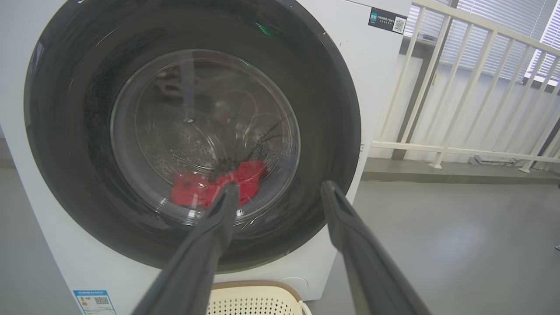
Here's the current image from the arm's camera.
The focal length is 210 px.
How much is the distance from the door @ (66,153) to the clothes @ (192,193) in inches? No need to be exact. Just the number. 8
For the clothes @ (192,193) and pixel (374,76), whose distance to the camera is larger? clothes @ (192,193)
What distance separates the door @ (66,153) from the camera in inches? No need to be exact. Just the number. 11
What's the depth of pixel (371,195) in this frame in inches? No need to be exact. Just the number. 50
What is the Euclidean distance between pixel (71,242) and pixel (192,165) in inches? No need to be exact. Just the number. 10
